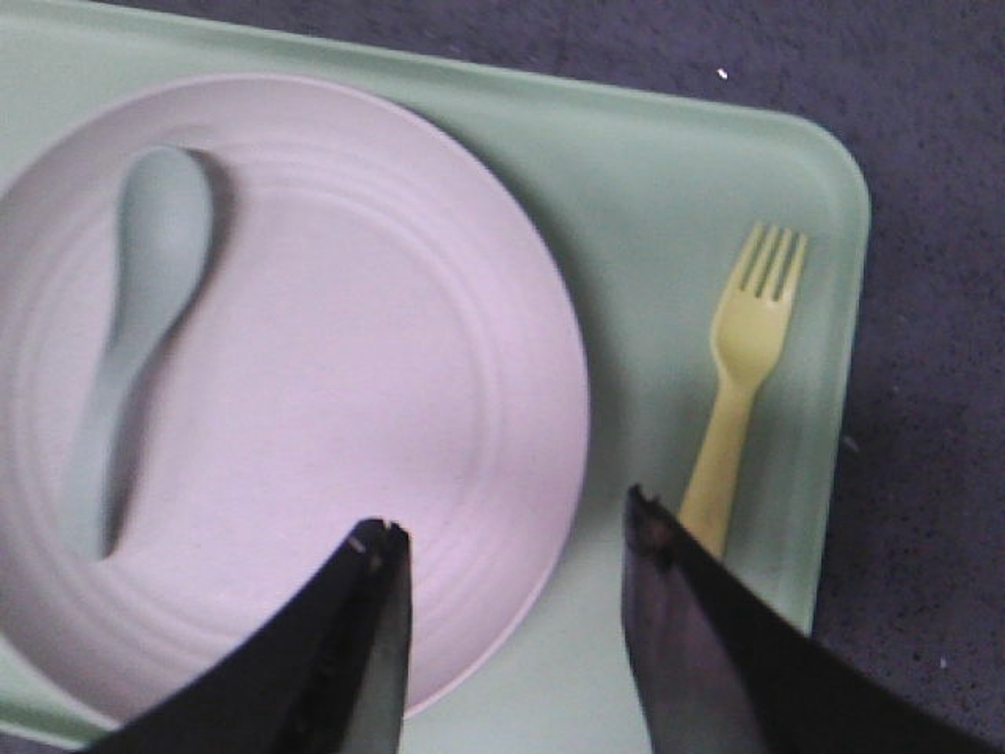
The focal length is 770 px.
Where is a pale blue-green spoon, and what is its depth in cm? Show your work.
Location: (165, 203)
Edges: (98, 558), (179, 150)
Apparent span = sqrt((179 - 98)^2 + (558 - 150)^2) = 416 px
Actual span: about 14.5 cm
Depth = focal length * actual span / apparent span = 770 * 14.5 / 416 = 26.8 cm
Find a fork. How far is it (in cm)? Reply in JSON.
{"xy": [751, 318], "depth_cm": 27.9}
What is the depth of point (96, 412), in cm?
27.4
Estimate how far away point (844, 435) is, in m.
0.277
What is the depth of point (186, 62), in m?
0.300
